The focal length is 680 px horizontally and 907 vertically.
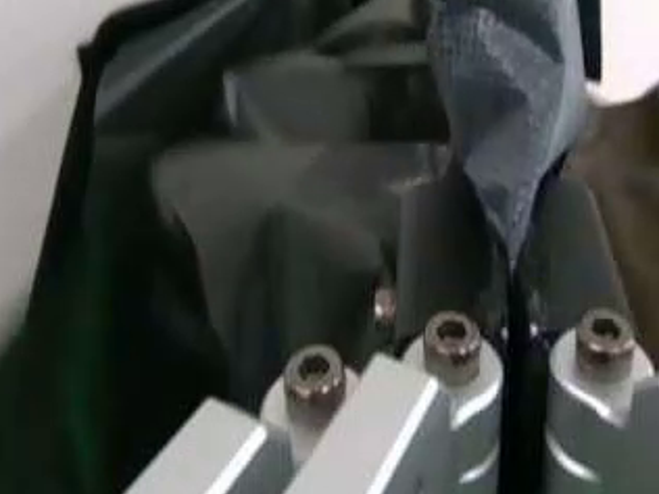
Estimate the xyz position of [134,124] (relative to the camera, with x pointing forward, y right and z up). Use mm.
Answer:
(406, -109, 53)

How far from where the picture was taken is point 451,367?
91mm

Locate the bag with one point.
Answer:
(503, 55)

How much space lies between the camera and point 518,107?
0.111 meters

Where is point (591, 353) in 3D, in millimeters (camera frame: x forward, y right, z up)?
(87, 35, -11)

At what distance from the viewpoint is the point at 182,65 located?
1.332ft

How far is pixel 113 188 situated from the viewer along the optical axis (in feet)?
1.341

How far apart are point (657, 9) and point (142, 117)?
454 mm

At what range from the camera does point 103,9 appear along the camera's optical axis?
0.419 metres

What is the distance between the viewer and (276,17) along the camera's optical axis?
419mm

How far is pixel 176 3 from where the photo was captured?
16.31 inches

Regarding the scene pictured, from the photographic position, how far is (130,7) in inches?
16.61
